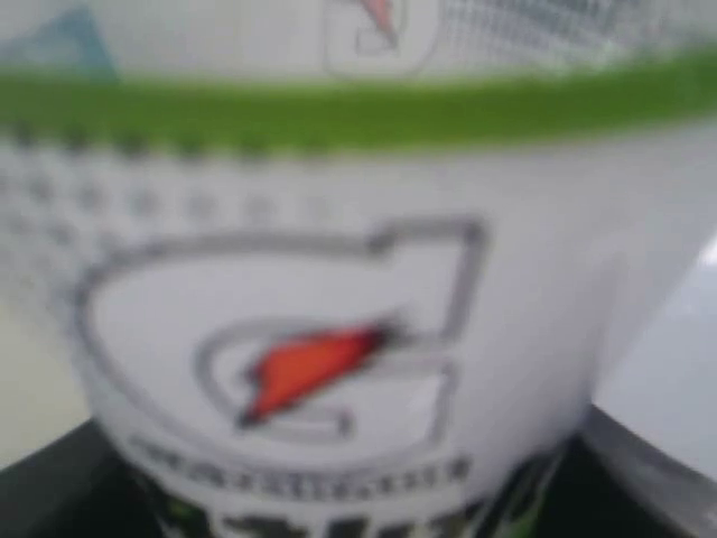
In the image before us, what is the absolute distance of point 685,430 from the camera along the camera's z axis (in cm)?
14.7

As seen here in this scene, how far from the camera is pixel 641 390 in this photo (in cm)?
15.8

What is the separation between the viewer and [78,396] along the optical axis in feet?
0.668

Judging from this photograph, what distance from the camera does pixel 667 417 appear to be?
151 millimetres

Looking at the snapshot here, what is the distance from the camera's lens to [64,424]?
0.196 meters

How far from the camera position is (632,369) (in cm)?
16.3

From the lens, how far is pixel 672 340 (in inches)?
6.56
